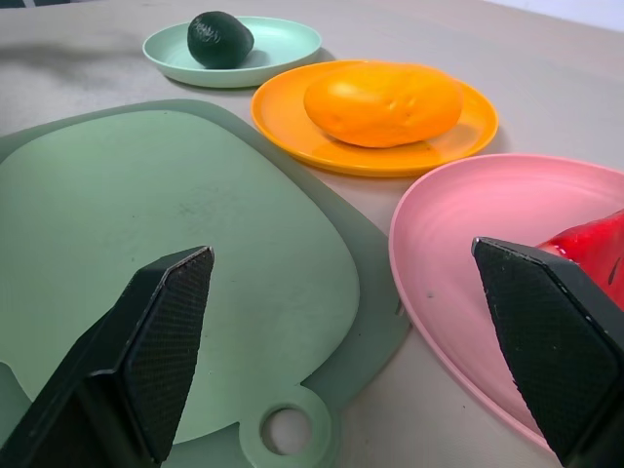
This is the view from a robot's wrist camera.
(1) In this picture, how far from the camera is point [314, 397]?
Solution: 14.8 centimeters
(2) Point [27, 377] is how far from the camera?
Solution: 16.0 centimeters
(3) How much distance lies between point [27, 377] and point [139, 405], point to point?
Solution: 13.7 centimeters
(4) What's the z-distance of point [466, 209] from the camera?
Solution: 22.7 centimeters
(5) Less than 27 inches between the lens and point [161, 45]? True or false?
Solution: True
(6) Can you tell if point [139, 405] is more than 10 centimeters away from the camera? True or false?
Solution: False
